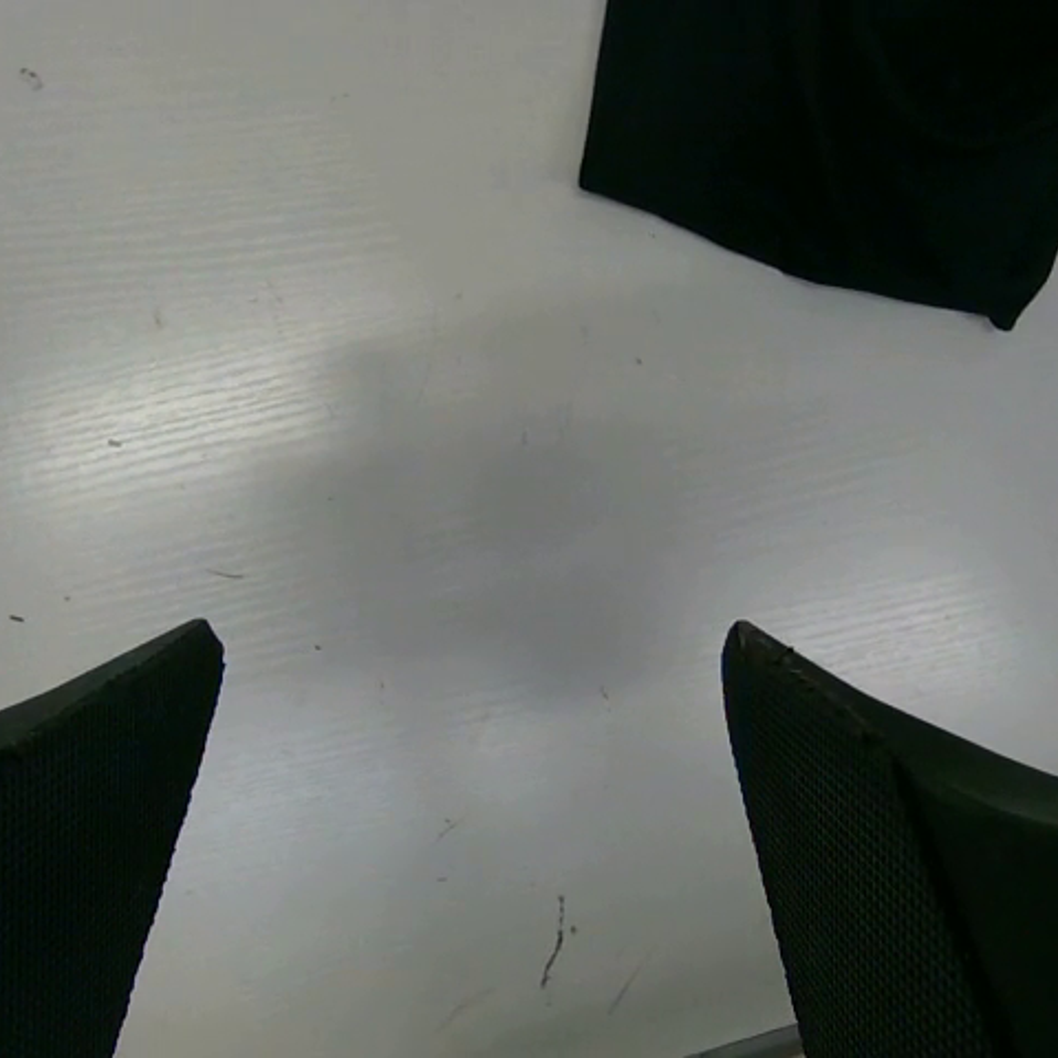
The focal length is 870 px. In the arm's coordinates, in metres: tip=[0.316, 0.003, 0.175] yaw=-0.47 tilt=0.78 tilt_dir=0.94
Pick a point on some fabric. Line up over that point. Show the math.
Fabric: at (889, 148)
Going straight down, the gripper lands at: (414, 532)
Offset right in the picture ≈ 0.170 m
Offset up in the picture ≈ 0.139 m
Picture right, in the arm's axes = (cos(yaw), sin(yaw)) = (cos(-0.47), sin(-0.47)) = (0.892, -0.453)
Picture up, in the arm's axes = (-sin(yaw), cos(yaw)) = (0.453, 0.892)
Move = offset right × picture right + offset up × picture up = 0.170 × (0.892, -0.453) + 0.139 × (0.453, 0.892) = (0.215, 0.047) m
New position = tip + move = (0.316, 0.003) + (0.215, 0.047) = (0.531, 0.050) m
Length of the move = √(0.215² + 0.047²) = 0.220 m
Already lined up (within 0.02 m)? 0.220 ≥ 0.02, so no
